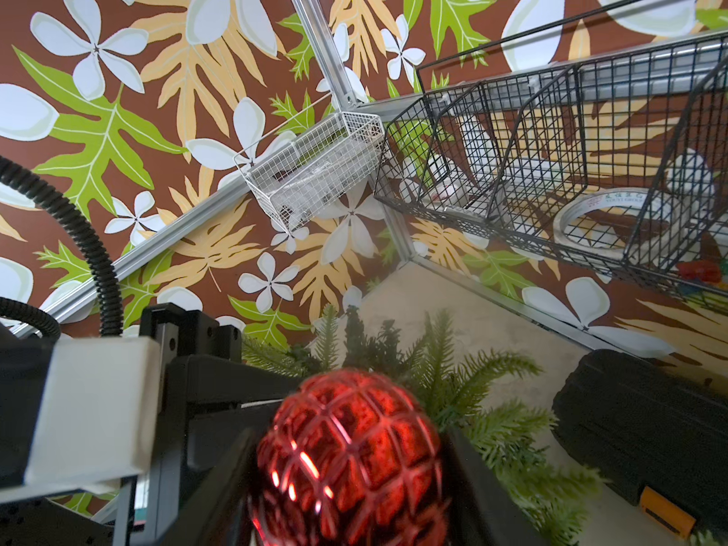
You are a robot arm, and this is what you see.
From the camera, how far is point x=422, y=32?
447 millimeters
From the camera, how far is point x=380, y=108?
583 millimeters
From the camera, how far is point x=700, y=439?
337 millimeters
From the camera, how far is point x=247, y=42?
574 millimeters
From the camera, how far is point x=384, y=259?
918 millimeters
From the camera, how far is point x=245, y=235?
681 millimeters
